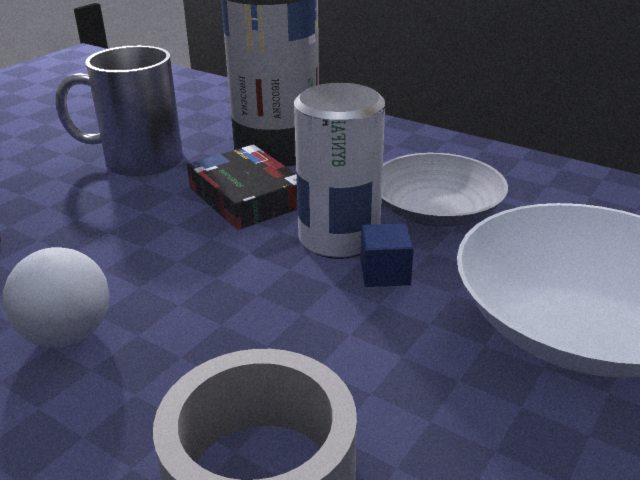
the mug near (x=129, y=109) or the block near (x=386, y=255) in front = the block
the point at (x=118, y=369) camera depth = 44.2 cm
depth margin the bowl near (x=441, y=188) over the ball near (x=56, y=297) = 20.8 cm
